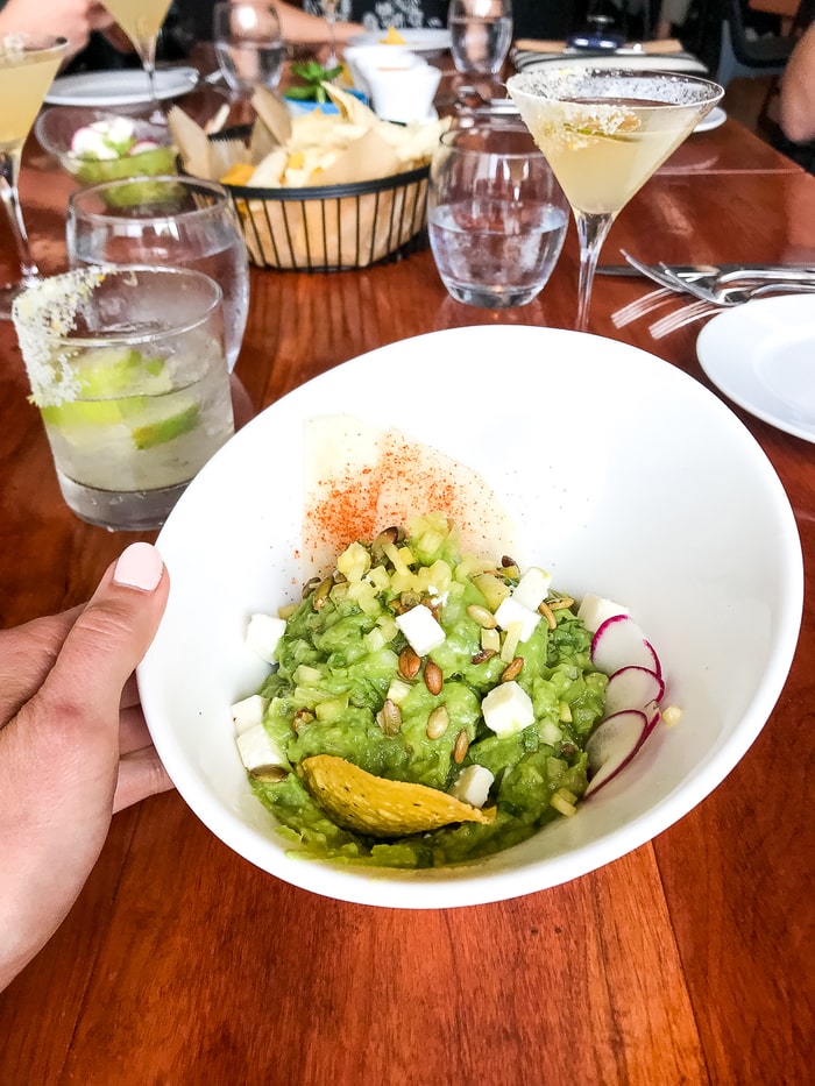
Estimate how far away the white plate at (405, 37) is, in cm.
118.2
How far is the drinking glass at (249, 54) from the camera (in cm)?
99.9
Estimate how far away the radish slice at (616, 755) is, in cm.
24.7
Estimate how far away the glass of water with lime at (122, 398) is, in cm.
34.6
